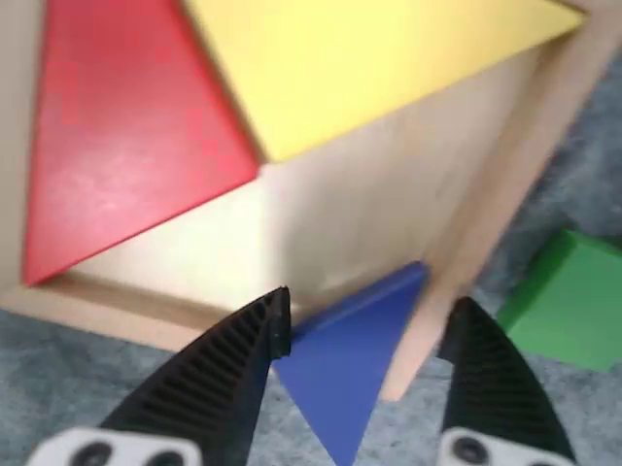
Let me know the depth of the yellow triangle at x=360, y=58. around 93 mm
The tray at x=340, y=223: more than 52 mm from the lens or not? yes
Tell which is farther away: the spot at pixel x=554, y=369 or the spot at pixel x=204, y=348. the spot at pixel x=554, y=369
Can you see whether the red triangle at x=127, y=136 or the spot at pixel x=116, y=315 is farther from the camera? the spot at pixel x=116, y=315
Need to know the nearer one: the spot at pixel x=548, y=382 or the spot at pixel x=465, y=177. the spot at pixel x=465, y=177
Find the real distance, not the image one, between the tray at x=340, y=223 and the red triangle at x=127, y=136. around 56 mm
